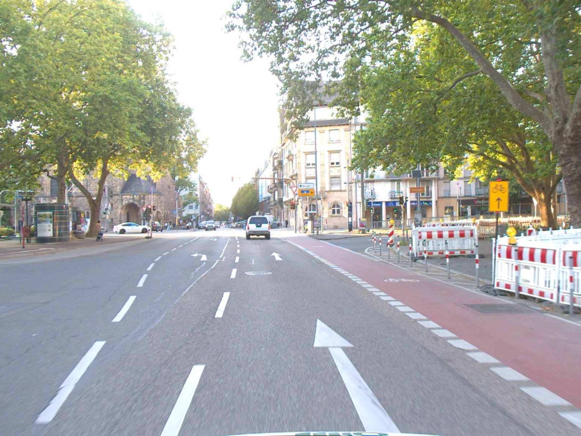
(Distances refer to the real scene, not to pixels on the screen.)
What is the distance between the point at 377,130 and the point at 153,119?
17.1 m

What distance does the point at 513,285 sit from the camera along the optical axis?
11.8 m

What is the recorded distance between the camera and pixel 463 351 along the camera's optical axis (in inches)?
269

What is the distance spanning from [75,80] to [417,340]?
106 feet

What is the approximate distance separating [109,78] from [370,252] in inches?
741

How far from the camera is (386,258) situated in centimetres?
2270

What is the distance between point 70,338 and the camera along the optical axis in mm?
7497

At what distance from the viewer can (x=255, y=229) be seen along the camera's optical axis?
45.7 m

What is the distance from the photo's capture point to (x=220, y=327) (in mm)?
8316

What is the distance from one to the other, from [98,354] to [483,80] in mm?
22827

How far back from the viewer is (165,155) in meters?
55.3

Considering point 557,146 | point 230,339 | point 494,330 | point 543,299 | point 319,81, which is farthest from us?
point 319,81

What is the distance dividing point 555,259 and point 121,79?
30.1 metres

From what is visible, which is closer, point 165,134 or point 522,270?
point 522,270

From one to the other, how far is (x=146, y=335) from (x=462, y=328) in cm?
429

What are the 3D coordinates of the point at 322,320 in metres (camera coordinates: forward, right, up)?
(8.82, 0.48, -1.46)

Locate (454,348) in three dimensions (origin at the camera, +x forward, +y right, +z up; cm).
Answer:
(691, 195, -148)

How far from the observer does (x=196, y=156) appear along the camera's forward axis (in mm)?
59450

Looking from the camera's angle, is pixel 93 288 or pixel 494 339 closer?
pixel 494 339

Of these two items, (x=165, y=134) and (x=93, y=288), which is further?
(x=165, y=134)

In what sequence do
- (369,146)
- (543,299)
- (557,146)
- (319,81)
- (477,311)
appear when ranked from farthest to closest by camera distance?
(369,146) → (319,81) → (557,146) → (543,299) → (477,311)

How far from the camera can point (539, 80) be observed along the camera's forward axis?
2351 cm

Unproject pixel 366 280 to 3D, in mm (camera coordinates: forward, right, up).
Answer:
(14363, 1871, -1465)
